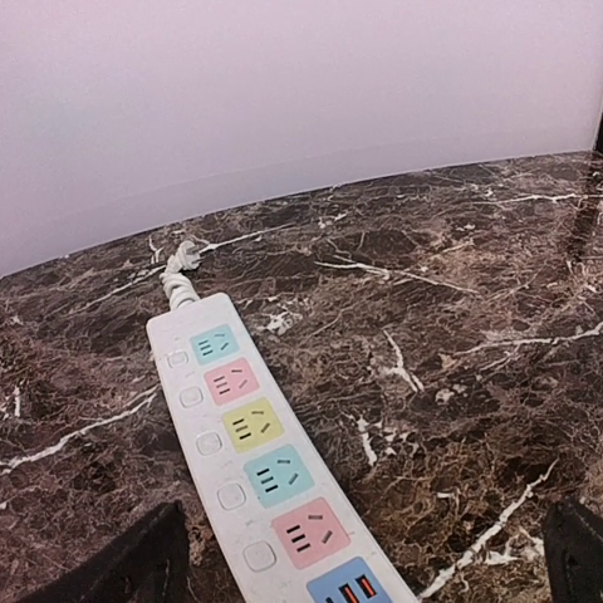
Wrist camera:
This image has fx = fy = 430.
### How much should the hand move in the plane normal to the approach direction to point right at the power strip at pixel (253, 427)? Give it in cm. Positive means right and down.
-7.3, 9.4

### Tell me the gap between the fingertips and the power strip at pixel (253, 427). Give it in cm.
18.8

